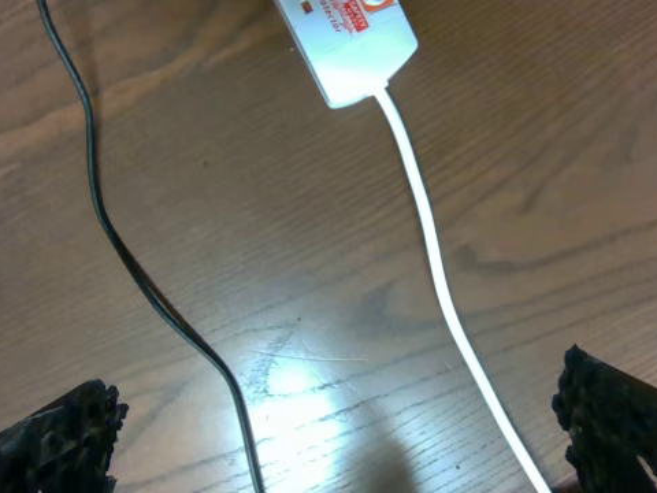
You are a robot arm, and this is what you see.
the point at <466, 341> depth beyond the point at <649, 438> ... 0.240 m
the point at <544, 460> camera range ... 0.323 m
the point at <533, 86> distance to camera ... 0.293 m
